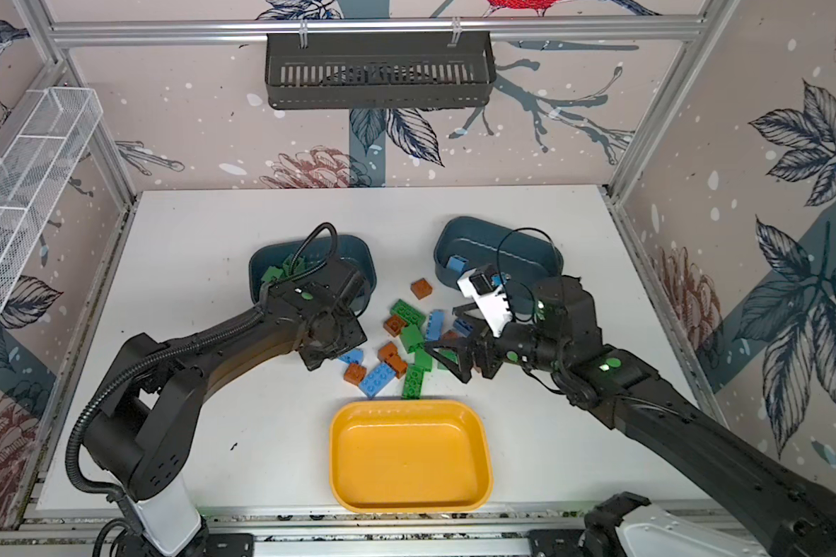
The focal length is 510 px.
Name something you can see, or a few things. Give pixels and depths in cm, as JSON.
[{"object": "black hanging wire basket", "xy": [343, 71], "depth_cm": 110.0}, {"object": "yellow plastic tray", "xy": [388, 456], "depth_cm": 84.5}]
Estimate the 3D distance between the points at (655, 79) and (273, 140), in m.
0.82
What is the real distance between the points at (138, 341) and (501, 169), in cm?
99.2
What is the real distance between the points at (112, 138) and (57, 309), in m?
0.40
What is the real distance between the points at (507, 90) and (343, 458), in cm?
80.8
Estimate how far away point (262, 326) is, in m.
0.59
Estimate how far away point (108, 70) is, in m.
1.05
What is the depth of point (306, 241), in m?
0.84
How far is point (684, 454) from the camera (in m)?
0.51
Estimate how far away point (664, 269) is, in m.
1.11
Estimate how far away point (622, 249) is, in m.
1.14
